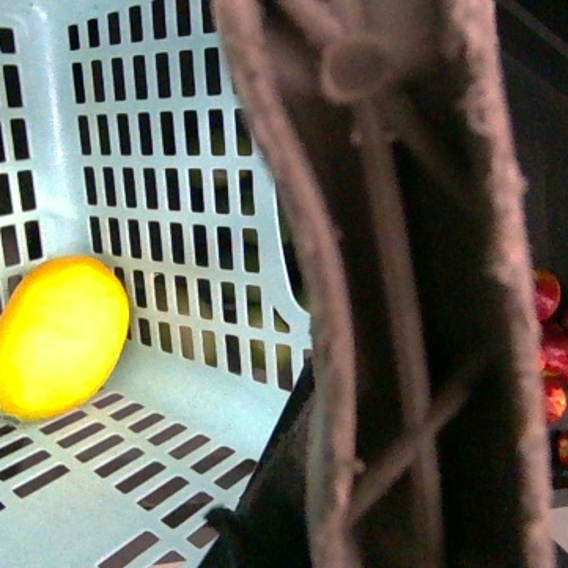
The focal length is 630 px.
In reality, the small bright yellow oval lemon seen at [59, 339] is 58 mm wide.
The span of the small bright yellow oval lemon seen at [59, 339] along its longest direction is 82 mm.
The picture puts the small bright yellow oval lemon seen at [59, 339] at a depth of 296 mm.
